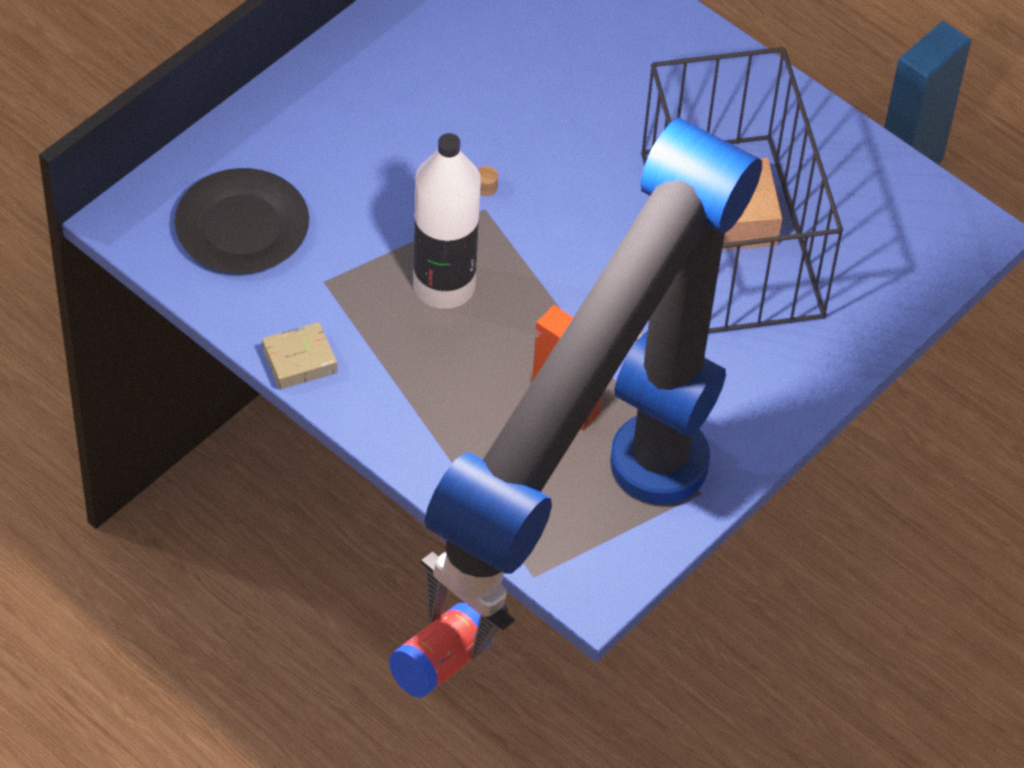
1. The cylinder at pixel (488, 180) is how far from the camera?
445 cm
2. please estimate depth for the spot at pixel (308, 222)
441 cm
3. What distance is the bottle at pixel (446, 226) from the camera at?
420 cm
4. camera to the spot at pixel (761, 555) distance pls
507 cm
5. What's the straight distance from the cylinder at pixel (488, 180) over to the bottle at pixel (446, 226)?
27 cm
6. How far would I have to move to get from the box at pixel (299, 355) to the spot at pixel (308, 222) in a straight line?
24 cm
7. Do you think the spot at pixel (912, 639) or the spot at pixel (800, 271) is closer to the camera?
the spot at pixel (800, 271)
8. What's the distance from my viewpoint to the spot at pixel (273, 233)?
441 cm
